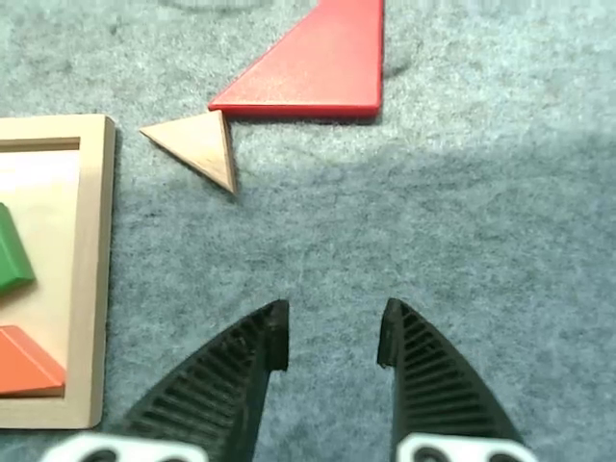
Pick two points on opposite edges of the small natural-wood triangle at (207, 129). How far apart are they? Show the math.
Real span ≈ 2.4 cm
Endpoints: (186, 163), (219, 111)
Span in the image = √((219 - 186)² + (163 - 111)²) = 62 px
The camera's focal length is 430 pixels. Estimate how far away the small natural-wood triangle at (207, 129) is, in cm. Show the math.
Depth = focal length × real span / span in the image = 430 × 2.4 / 62 = 16.6 cm
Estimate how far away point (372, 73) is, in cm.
17.0
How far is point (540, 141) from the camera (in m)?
0.170
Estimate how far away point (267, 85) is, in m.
0.172
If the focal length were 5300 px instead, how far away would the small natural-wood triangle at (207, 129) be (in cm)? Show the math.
Depth = focal length × real span / span in the image = 5300 × 2.4 / 62 = 205.2 cm
